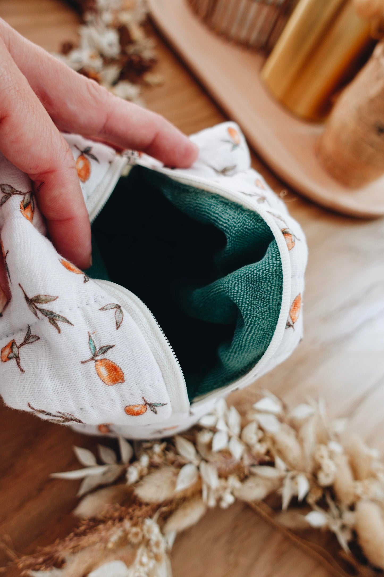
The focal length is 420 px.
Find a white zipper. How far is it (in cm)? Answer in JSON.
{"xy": [283, 258], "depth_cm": 18.7}
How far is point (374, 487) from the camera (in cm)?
25.7
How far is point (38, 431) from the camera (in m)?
0.26
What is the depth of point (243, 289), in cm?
19.4
